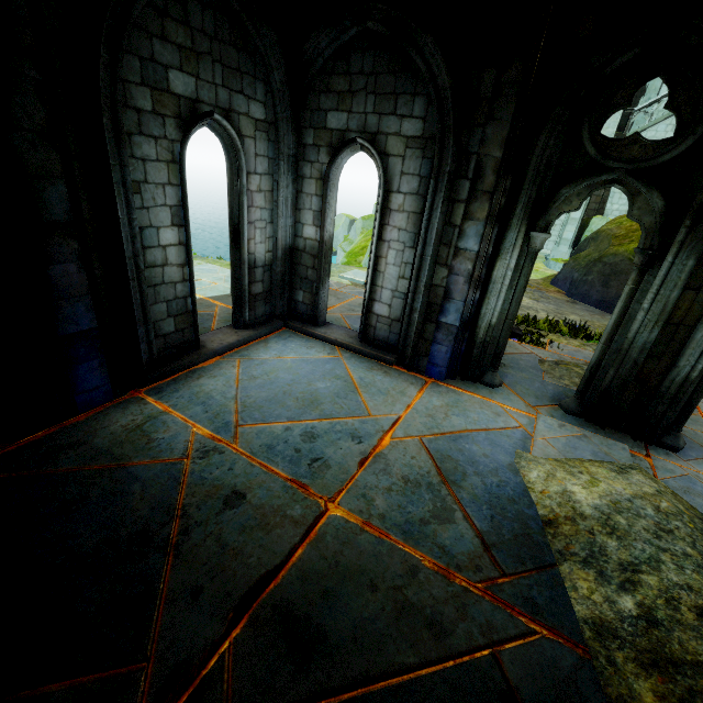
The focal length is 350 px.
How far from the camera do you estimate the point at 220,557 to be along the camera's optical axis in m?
2.54

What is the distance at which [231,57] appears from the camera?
13.4ft

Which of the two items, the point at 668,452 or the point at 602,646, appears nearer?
the point at 602,646

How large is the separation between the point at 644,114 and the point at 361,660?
29.2m

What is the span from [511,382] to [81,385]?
5570 millimetres

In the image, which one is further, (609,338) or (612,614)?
(609,338)

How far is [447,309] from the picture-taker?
4.84 metres

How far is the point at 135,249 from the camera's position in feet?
12.3

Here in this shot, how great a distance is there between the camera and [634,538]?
2.80 m

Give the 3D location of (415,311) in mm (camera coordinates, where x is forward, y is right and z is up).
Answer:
(5043, 922, 575)

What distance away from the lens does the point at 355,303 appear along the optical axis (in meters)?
7.98

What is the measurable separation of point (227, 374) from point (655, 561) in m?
4.63

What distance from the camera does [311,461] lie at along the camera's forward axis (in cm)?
347

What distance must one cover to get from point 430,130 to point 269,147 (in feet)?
7.33

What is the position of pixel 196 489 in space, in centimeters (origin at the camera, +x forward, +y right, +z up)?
(303, -134, -119)

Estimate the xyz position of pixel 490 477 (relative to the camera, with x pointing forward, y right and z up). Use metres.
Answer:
(3.57, 1.41, -1.28)

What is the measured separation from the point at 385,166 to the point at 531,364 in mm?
4078

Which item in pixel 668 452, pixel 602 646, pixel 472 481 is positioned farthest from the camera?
pixel 668 452

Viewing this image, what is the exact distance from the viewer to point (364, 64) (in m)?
4.39

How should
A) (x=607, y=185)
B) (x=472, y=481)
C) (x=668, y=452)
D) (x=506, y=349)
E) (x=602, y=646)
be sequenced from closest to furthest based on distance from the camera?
(x=602, y=646) → (x=472, y=481) → (x=607, y=185) → (x=668, y=452) → (x=506, y=349)

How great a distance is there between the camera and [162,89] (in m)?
3.56

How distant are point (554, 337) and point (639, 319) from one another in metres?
3.75
